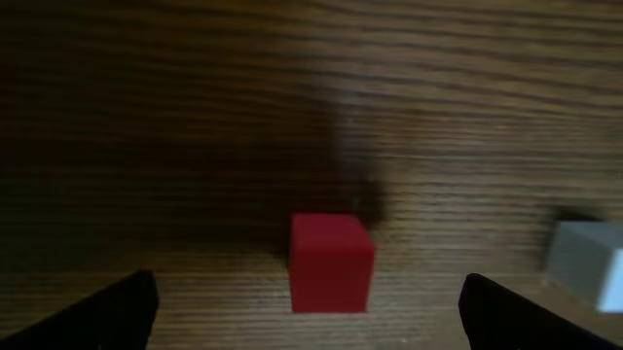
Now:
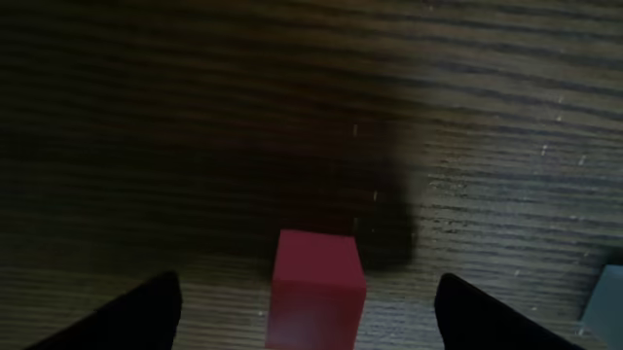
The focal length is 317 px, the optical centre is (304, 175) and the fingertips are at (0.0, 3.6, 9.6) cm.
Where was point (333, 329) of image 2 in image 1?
[350, 287]
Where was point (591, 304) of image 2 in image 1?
[552, 257]
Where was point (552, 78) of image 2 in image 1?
[499, 73]
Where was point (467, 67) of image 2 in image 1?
[435, 66]
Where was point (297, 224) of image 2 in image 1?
[301, 207]
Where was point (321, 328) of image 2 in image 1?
[340, 287]
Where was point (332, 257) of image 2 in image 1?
[340, 229]
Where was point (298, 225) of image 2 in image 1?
[302, 208]
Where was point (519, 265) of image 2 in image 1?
[492, 229]
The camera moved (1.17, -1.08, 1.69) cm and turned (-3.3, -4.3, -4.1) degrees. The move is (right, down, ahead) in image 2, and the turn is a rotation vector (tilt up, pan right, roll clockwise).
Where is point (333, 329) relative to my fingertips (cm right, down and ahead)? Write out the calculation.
Same point in image 1: (350, 287)
Lens distortion: small
Without the rotation = (350, 287) rotated by (3.3, 4.3, 4.1) degrees = (366, 272)
Disparity in y = 272 - 329 = -57 px
Pixels from centre = 272 - 175 = 97 px
Depth = (focal length * move down - pixels from centre * move ahead) / disparity = (317 * (-1.08) - 97 * 1.69) / (-57) = (-342.36 - 163.93) / (-57) = -506.29 / (-57) = 8.9 cm
Right of the camera = (x - centre x) * depth / focal length = (333 - 304) * 8.9 / 317 = 0.8 cm
Down from the camera = (y - centre y) * depth / focal length = (329 - 175) * 8.9 / 317 = 4.3 cm
From the fingertips = (right, down, depth) - fingertips = (0.8, 4.3, 8.9) - (0.0, 3.6, 9.6) = (0.8, 0.7, -0.7) cm
Would closing now pinch that exact spot? yes
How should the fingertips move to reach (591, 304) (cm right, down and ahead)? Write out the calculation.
Same point in image 1: (552, 257)
Lens distortion: small
Without the rotation = (552, 257) rotated by (3.3, 4.3, 4.1) degrees = (582, 261)
Disparity in y = 261 - 304 = -43 px
Pixels from centre = 261 - 175 = 86 px
Depth = (focal length * move down - pixels from centre * move ahead) / disparity = (317 * (-1.08) - 86 * 1.69) / (-43) = (-342.36 - 145.34) / (-43) = -487.7 / (-43) = 11.3 cm
Right of the camera = (x - centre x) * depth / focal length = (591 - 304) * 11.3 / 317 = 10.2 cm
Down from the camera = (y - centre y) * depth / focal length = (304 - 175) * 11.3 / 317 = 4.6 cm
From the fingertips = (right, down, depth) - fingertips = (10.2, 4.6, 11.3) - (0.0, 3.6, 9.6) = (10.2, 1.0, 1.7) cm
Would closing now pinch that exact spot? no
